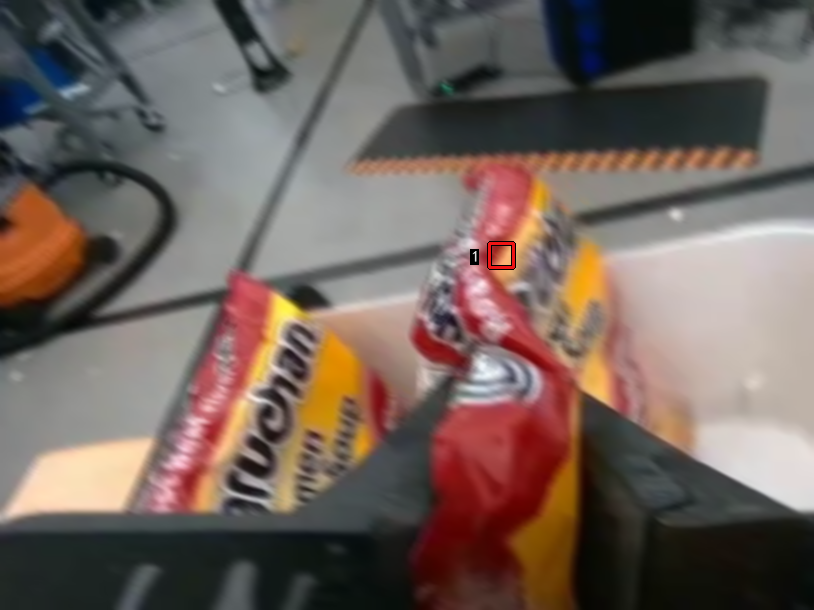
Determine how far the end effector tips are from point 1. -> 3.1cm
